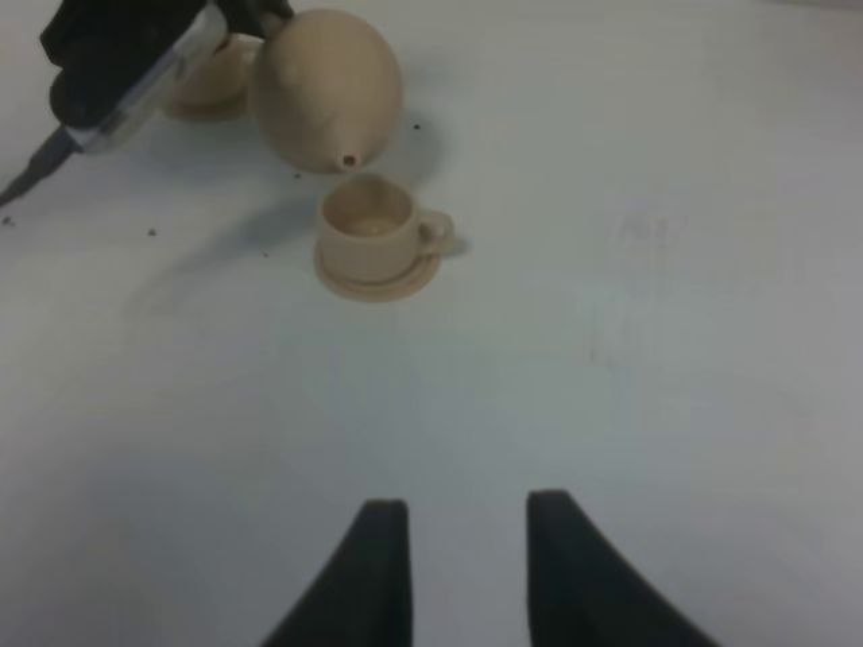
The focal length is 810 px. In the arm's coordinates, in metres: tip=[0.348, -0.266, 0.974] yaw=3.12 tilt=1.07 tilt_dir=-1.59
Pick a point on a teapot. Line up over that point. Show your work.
Teapot: at (331, 89)
Where the gripper would land: below the image
Error right in the image ≈ -0.052 m
Error up in the image ≈ 0.297 m
Image right, in the arm's axes = (cos(yaw), sin(yaw)) = (cos(3.12), sin(3.12)) = (-1.000, 0.022)
Image up, in the arm's axes = (-sin(yaw), cos(yaw)) = (-0.022, -1.000)
Move = error right · image right + error up · image up = -0.052 · (-1.000, 0.022) + 0.297 · (-0.022, -1.000) = (0.045, -0.298) m
Target = tip + move = (0.348, -0.266) + (0.045, -0.298) = (0.393, -0.564) m
Distance to move = √(0.045² + (-0.298)²) = 0.301 m
Lined up to begin with (within 0.02 m)? 0.301 ≥ 0.02, so no
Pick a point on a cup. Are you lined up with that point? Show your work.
Cup: at (370, 223)
Where the gripper would land: below the image
Error right in the image ≈ -0.039 m
Error up in the image ≈ 0.296 m
Image right, in the arm's axes = (cos(yaw), sin(yaw)) = (cos(3.12), sin(3.12)) = (-1.000, 0.022)
Image up, in the arm's axes = (-sin(yaw), cos(yaw)) = (-0.022, -1.000)
Move = error right · image right + error up · image up = -0.039 · (-1.000, 0.022) + 0.296 · (-0.022, -1.000) = (0.032, -0.297) m
Target = tip + move = (0.348, -0.266) + (0.032, -0.297) = (0.380, -0.563) m
Distance to move = √(0.032² + (-0.297)²) = 0.299 m
Lined up (within 0.02 m)? 0.299 ≥ 0.02, so no
